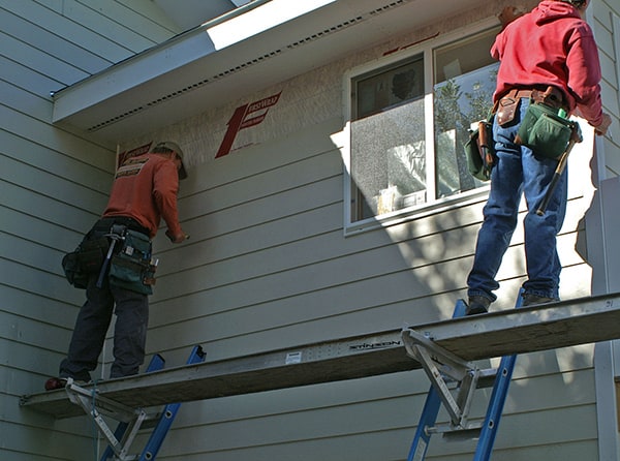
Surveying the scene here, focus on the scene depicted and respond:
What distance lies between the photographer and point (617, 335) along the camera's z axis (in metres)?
4.77

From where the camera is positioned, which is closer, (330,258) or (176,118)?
(330,258)

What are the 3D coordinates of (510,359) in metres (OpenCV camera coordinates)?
(1.00, 0.64, 5.18)

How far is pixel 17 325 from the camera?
7.35 m

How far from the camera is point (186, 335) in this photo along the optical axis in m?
7.32

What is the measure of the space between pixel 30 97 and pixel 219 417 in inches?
113

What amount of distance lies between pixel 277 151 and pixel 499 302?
2191 millimetres

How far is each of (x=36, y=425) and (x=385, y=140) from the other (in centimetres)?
313

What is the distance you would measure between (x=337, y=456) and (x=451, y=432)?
123 cm

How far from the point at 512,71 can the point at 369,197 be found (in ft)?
5.06

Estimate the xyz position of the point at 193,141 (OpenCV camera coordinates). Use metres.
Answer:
(-0.88, -0.67, 7.89)

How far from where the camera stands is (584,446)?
516 cm

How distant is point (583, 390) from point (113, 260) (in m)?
3.19

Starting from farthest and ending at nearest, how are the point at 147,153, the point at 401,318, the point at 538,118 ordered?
the point at 147,153, the point at 401,318, the point at 538,118

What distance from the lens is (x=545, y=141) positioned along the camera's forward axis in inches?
196

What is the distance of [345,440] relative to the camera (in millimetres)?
6152

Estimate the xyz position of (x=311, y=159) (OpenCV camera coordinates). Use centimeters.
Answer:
(1, -48, 706)

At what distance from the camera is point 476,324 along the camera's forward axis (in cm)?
487

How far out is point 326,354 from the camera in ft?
17.6

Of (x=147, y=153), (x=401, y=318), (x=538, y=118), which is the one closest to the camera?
(x=538, y=118)

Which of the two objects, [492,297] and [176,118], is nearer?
[492,297]

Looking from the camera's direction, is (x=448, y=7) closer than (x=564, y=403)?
No

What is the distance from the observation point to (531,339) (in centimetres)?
486
